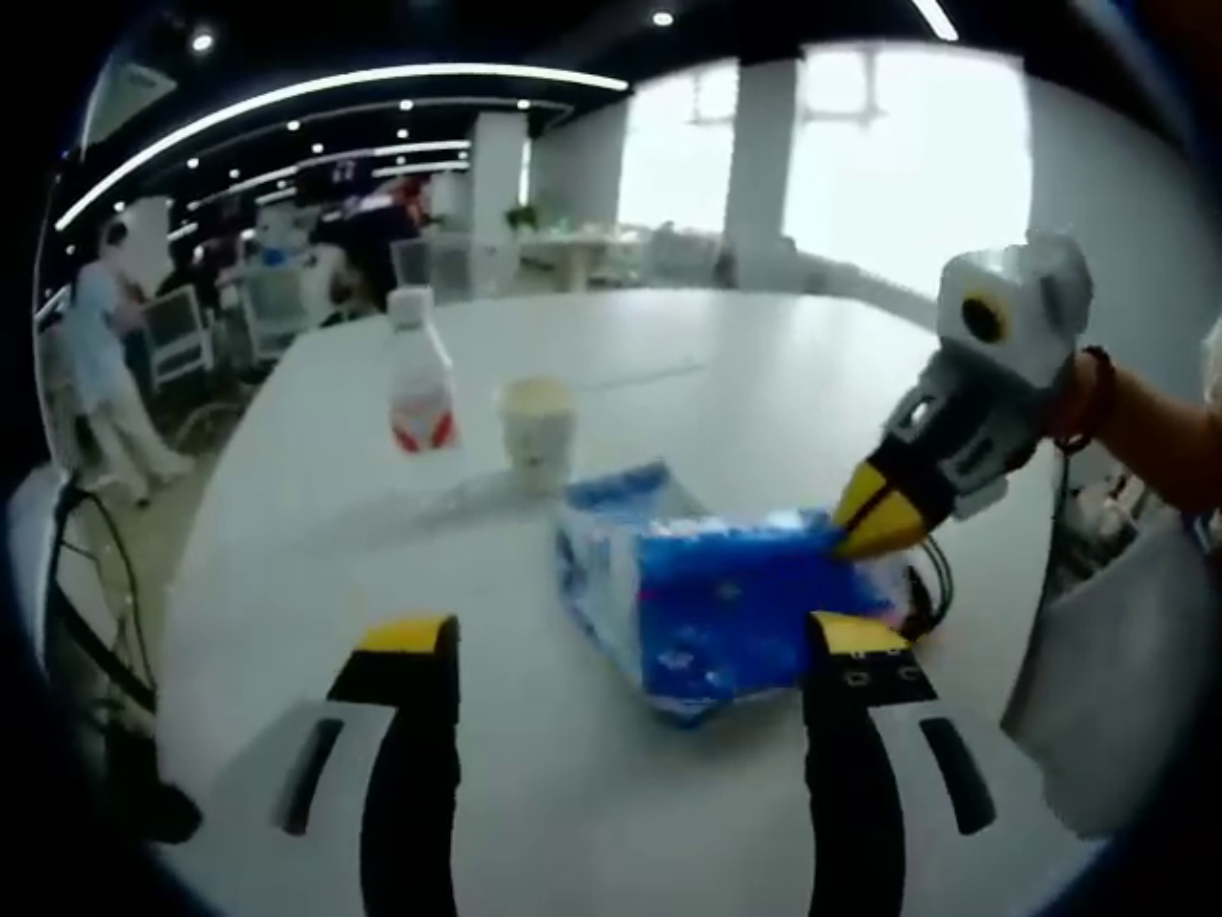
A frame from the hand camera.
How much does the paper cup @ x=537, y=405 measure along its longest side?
9.9 cm
